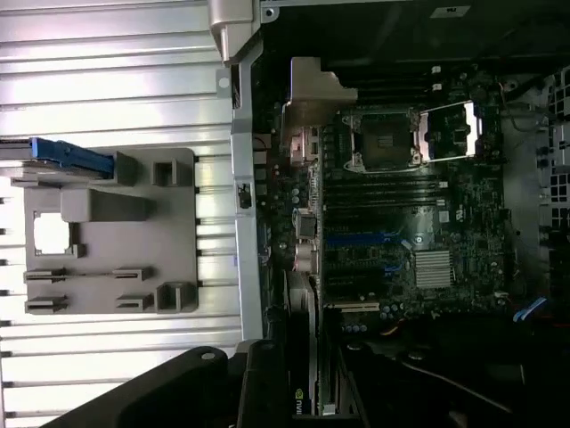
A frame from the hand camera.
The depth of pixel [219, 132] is 44.6 centimeters.
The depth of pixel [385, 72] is 42.2 centimeters.
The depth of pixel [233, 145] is 27.7 centimeters.
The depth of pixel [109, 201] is 34.5 centimeters.
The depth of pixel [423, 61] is 41.7 centimeters.
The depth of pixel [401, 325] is 41.7 centimeters.
